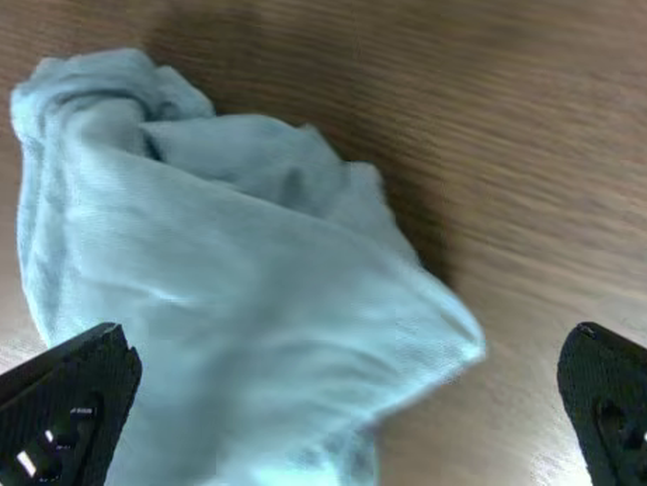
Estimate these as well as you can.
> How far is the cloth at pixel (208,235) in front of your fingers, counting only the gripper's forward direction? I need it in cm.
Looking down the gripper's axis, the fingertips are behind the cloth at pixel (208,235) by 6.9cm.
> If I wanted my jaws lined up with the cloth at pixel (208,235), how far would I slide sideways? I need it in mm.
To be in line with the cloth at pixel (208,235), the fingertips should slide 47mm to the left.
